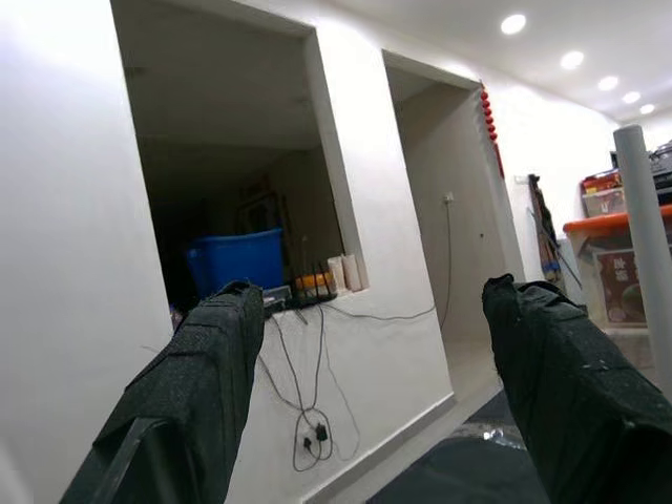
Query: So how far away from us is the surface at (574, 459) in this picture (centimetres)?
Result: Somewhere near 6.8 cm.
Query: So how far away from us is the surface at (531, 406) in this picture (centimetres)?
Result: Somewhere near 8.0 cm.
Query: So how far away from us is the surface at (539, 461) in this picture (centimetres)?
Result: Somewhere near 7.9 cm.
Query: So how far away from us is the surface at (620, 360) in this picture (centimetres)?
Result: Somewhere near 6.8 cm.
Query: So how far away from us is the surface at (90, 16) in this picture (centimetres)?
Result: Somewhere near 114.3 cm.
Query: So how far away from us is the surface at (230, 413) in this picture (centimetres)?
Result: Somewhere near 7.8 cm.
